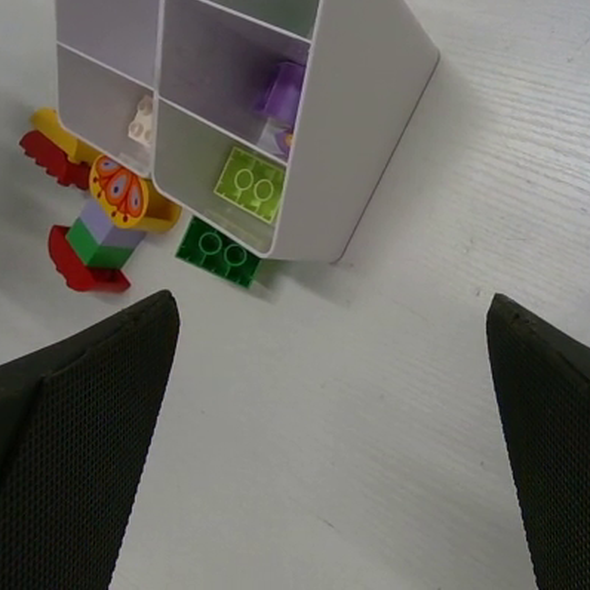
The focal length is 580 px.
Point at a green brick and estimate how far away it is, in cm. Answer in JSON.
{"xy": [98, 257], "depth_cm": 40.1}
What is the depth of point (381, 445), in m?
0.325
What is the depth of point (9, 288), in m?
0.481
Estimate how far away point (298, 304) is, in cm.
35.7
